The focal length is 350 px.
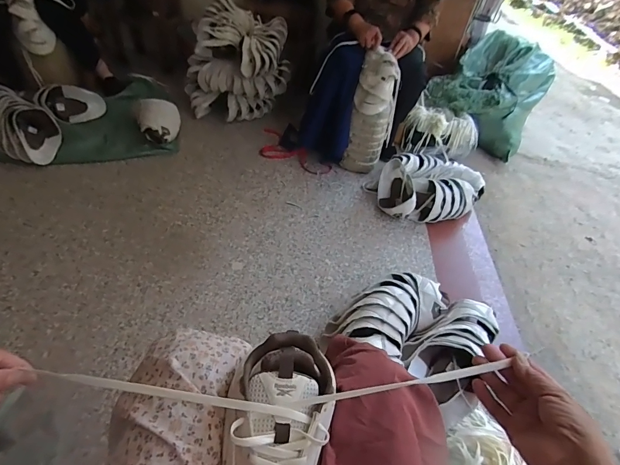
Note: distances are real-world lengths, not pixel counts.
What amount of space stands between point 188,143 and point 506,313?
4.554 feet

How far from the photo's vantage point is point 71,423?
2.360 feet

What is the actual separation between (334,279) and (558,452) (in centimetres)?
81.0

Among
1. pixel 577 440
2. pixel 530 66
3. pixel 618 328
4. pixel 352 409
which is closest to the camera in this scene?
pixel 577 440

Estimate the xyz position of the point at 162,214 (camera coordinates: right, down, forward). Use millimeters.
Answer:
(-502, -61, 1205)

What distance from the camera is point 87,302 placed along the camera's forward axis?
93.4cm

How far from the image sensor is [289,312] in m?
0.991

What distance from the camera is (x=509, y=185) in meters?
1.795

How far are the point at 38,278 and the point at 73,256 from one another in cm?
10.1

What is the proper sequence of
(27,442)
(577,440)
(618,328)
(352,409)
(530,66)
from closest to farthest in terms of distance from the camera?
(577,440)
(352,409)
(27,442)
(618,328)
(530,66)

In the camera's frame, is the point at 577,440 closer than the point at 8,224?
Yes

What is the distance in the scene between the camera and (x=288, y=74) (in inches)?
72.85

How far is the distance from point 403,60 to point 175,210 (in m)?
1.116

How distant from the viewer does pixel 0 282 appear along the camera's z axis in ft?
3.110

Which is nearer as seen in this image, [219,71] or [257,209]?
[257,209]

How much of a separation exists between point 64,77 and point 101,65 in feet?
0.698

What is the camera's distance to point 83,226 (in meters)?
1.128

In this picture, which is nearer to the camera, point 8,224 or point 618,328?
point 8,224

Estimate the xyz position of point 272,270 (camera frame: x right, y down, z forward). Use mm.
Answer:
(-116, 118, 1089)

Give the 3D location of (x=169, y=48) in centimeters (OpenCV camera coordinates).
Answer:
(-82.6, -108.4, 207.5)

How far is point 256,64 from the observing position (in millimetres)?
1564

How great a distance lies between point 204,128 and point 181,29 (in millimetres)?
852

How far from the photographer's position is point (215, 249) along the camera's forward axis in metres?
1.117
